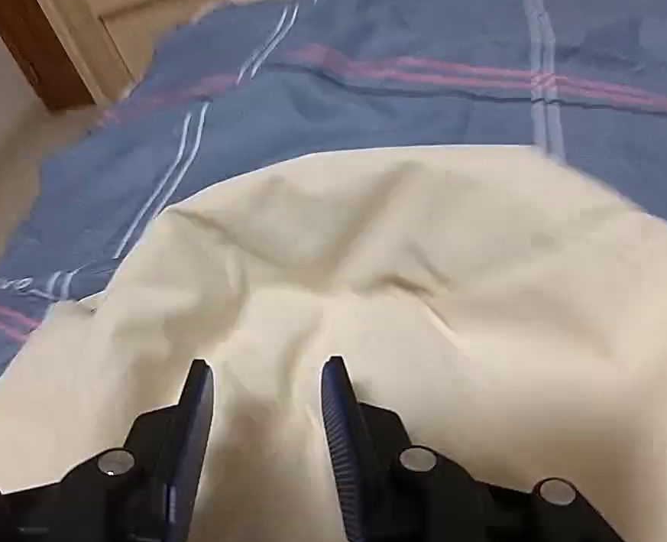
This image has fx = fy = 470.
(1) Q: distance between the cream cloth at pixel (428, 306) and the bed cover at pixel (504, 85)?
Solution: 298 mm.
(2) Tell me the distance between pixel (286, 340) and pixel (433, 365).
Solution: 50 mm.
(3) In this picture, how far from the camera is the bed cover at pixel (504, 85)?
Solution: 371 mm.
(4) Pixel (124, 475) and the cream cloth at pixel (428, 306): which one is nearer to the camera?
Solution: Pixel (124, 475).
